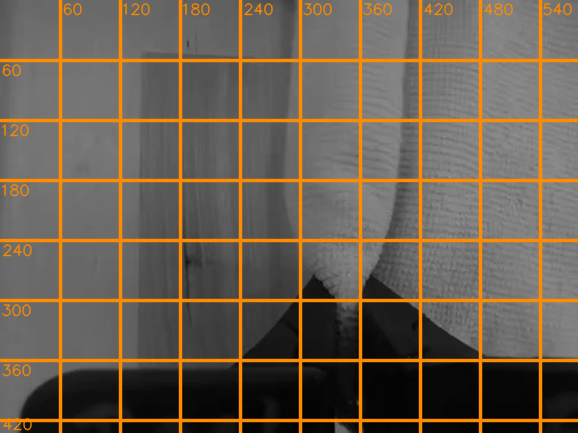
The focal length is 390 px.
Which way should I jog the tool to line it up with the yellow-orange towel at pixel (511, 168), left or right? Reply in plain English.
Right.
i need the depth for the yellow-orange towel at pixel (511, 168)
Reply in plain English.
It's about 111 mm away.
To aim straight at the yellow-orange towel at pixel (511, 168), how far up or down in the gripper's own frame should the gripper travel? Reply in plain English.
Should be 30 mm up.
